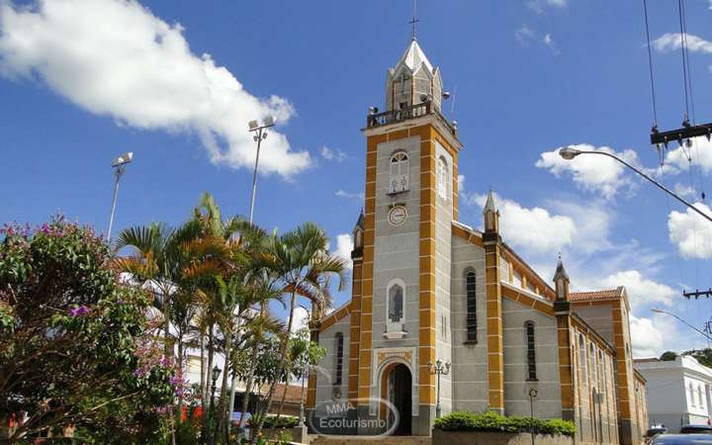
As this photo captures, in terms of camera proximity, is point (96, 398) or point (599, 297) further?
point (599, 297)

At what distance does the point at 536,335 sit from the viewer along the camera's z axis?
32625 millimetres

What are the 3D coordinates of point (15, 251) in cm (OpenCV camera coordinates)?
(-626, 54, 1177)

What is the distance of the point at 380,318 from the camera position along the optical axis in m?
33.5

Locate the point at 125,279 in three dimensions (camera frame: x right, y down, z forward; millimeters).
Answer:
(-5877, 1447, 16312)

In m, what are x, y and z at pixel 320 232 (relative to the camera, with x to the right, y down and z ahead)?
(-1.16, 0.34, 21.12)

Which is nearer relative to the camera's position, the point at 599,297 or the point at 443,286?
the point at 443,286

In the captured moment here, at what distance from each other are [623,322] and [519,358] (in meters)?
16.5

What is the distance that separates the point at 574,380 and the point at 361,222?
556 inches

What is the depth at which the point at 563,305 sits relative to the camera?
1265 inches

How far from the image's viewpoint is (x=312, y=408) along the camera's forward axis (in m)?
35.2

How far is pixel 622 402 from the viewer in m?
43.2

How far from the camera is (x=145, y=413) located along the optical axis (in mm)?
15727

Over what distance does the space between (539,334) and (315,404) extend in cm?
1257

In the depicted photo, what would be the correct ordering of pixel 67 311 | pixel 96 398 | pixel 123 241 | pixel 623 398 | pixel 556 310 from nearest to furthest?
pixel 67 311 < pixel 96 398 < pixel 123 241 < pixel 556 310 < pixel 623 398

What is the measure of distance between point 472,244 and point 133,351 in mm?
24568

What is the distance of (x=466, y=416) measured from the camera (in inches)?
1043

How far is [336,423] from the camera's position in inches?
1296

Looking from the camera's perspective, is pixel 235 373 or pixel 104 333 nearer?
pixel 104 333

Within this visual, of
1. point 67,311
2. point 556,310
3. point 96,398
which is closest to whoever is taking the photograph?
point 67,311

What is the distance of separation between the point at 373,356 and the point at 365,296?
3.31m

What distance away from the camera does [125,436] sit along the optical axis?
1588cm

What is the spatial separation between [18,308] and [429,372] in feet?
71.5
